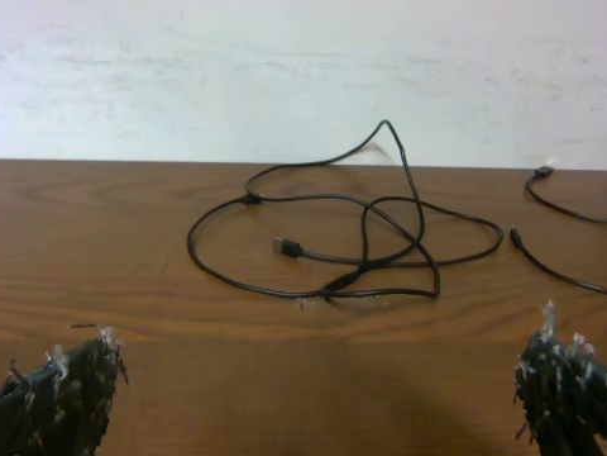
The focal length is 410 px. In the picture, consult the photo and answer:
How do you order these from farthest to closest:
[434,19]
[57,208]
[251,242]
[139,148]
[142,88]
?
[139,148] → [142,88] → [434,19] → [57,208] → [251,242]

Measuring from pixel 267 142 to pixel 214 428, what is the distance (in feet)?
1.401

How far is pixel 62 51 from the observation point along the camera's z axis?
53.2cm

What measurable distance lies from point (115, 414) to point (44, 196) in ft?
1.169

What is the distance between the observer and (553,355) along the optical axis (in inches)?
3.29

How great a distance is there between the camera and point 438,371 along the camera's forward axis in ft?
0.987

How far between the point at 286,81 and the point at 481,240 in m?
0.324

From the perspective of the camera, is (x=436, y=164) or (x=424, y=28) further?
(x=436, y=164)

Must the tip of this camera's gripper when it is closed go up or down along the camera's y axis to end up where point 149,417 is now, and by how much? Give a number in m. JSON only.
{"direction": "down", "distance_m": 0.087}

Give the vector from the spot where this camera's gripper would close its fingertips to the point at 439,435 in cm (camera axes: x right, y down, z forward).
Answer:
(8.6, 9.7, 16.3)

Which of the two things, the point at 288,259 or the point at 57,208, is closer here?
the point at 288,259

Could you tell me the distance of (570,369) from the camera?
3.05 inches

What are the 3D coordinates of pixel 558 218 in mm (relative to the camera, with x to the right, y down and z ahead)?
(317, -12, 505)

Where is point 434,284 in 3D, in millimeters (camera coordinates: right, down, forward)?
(124, 53, 387)

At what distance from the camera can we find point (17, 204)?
0.490 metres

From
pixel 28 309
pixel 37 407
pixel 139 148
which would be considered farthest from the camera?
pixel 139 148

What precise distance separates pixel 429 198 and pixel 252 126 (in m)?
0.267

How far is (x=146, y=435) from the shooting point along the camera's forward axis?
0.253 meters

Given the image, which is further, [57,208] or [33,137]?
[33,137]

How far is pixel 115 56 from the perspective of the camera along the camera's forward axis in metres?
0.537

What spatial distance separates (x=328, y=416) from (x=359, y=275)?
0.153 metres

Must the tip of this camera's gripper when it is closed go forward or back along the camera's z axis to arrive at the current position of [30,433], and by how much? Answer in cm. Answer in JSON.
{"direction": "back", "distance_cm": 2.6}

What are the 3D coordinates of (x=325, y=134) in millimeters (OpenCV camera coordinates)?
(33, -136, 599)

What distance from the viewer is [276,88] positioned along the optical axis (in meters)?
0.563

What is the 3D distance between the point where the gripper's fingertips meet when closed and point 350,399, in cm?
20.4

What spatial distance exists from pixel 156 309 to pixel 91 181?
0.288 meters

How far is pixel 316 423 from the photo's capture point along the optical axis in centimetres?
26.4
